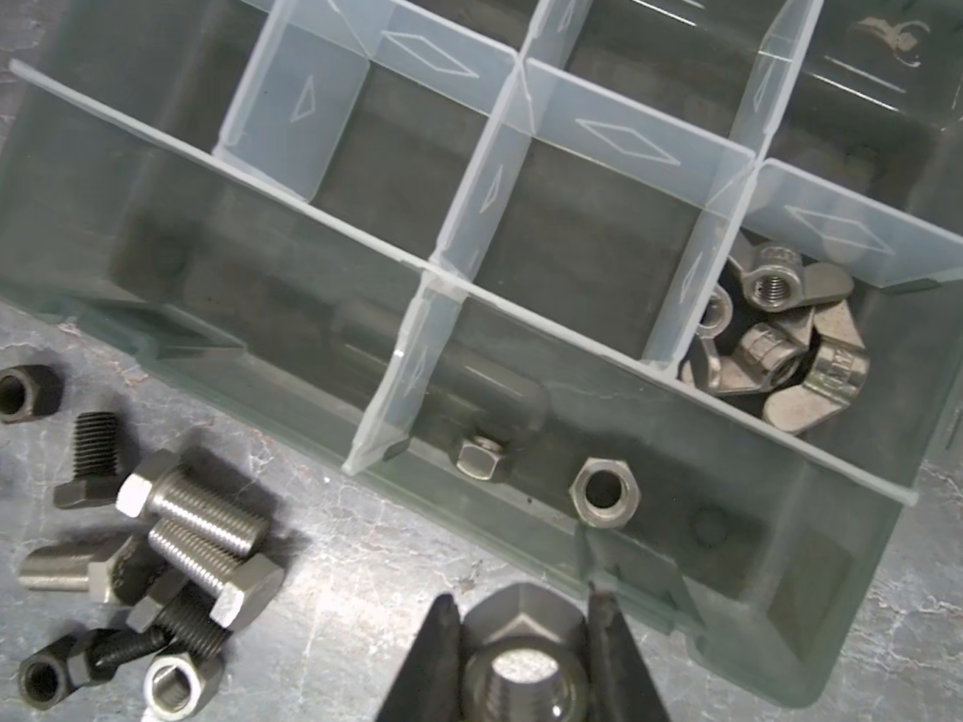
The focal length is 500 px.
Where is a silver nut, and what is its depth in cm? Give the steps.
Pixel: (606, 495)
Opposite edges: (569, 490), (640, 496)
Size in the image = sqrt((640 - 569)^2 + (496 - 490)^2) = 71 px
Real size: about 2.5 cm
Depth = focal length * real size / size in the image = 500 * 2.5 / 71 = 17.6 cm
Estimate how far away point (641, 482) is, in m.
0.191
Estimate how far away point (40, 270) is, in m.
0.179
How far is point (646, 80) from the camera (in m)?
0.194
